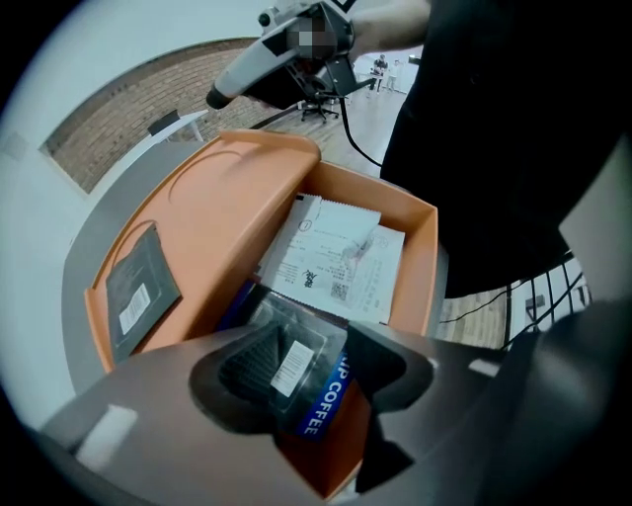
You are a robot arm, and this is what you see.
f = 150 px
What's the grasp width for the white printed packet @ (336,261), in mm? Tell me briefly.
The width across the white printed packet @ (336,261) works out to 117 mm.
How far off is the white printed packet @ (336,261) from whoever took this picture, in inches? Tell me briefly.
Measured from the camera, the white printed packet @ (336,261) is 4.4 in away.
